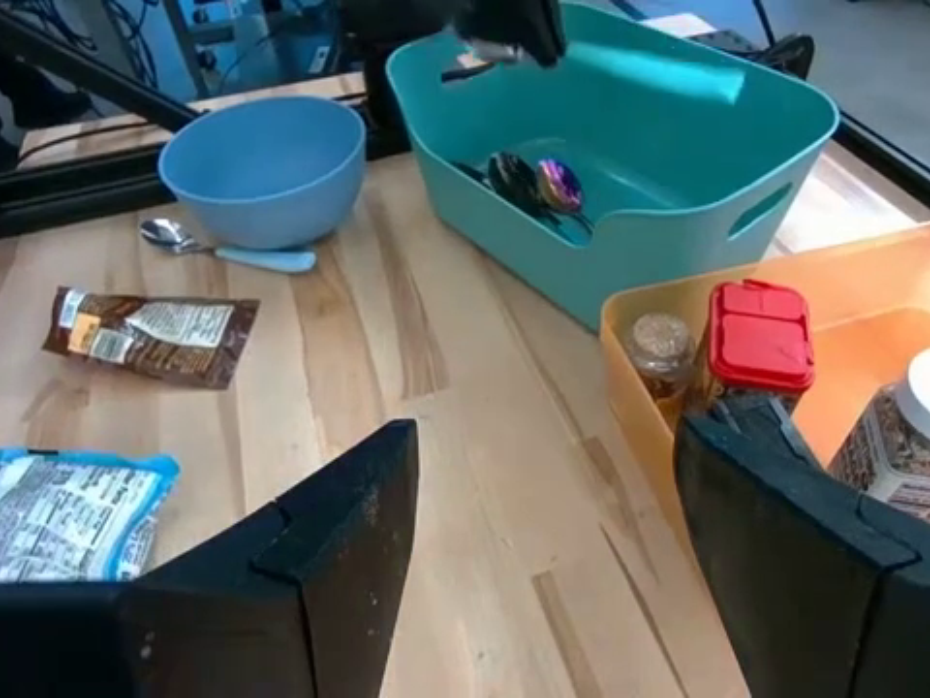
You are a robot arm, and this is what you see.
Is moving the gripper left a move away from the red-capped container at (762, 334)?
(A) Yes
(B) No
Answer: (A) Yes
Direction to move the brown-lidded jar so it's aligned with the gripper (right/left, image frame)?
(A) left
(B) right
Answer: (A) left
